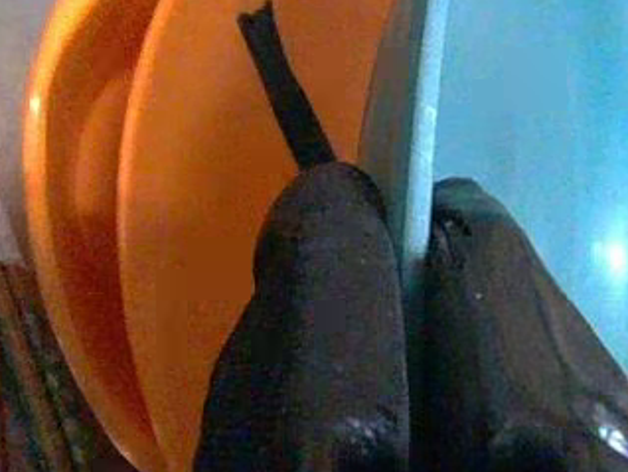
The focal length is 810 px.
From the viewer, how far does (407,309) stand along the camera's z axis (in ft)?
0.264

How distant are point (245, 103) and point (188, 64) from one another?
21mm

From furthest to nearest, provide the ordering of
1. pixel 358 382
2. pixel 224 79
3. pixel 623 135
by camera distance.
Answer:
pixel 623 135 → pixel 224 79 → pixel 358 382

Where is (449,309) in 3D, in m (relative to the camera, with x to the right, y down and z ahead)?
(0.012, 0.007, 0.074)

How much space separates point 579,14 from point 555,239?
0.208 ft

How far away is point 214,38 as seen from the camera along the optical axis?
0.633 feet

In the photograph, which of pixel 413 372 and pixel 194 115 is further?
pixel 194 115

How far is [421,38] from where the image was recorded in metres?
0.076

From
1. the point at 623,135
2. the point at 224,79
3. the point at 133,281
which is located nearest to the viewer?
the point at 133,281

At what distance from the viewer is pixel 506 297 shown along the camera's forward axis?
0.070 metres

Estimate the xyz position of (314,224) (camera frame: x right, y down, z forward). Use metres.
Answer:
(0.000, -0.001, 0.075)

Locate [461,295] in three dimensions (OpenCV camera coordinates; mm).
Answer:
(13, 5, 72)

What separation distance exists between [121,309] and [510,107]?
0.100 meters

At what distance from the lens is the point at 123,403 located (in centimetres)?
16.9

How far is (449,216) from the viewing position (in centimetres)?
8.0

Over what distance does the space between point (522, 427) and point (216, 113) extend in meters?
0.141

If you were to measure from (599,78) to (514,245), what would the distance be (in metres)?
0.178

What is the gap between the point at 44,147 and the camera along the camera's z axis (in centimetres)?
16.1

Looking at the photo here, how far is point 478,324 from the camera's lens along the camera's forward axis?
0.069m

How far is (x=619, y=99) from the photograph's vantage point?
23.9 cm

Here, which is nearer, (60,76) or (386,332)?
(386,332)
